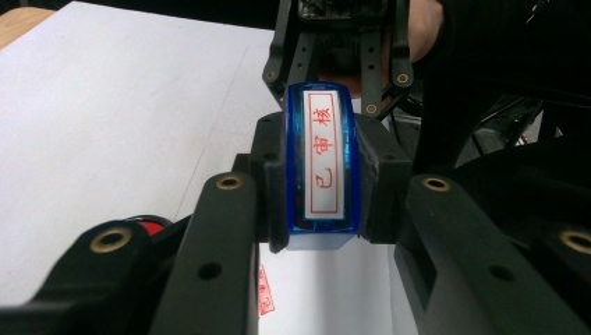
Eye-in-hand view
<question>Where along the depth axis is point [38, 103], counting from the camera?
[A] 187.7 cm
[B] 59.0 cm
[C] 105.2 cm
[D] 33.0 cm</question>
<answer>D</answer>
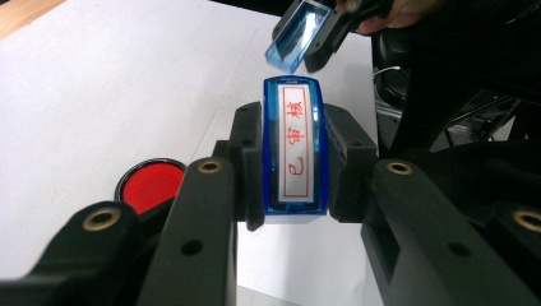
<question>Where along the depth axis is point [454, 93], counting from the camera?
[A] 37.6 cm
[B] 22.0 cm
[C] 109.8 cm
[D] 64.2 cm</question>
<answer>A</answer>
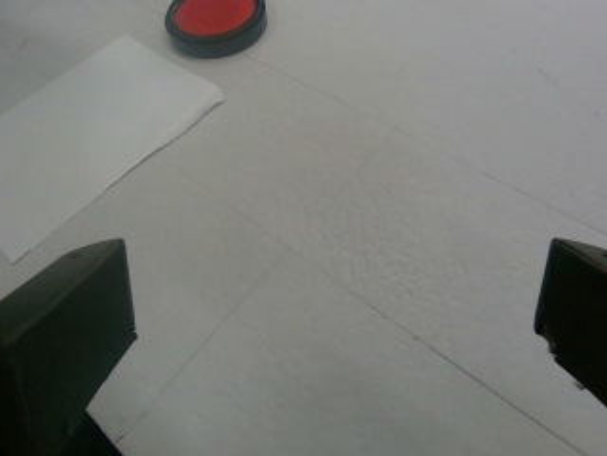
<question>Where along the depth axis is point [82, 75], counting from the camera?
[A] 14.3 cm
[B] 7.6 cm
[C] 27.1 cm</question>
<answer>C</answer>
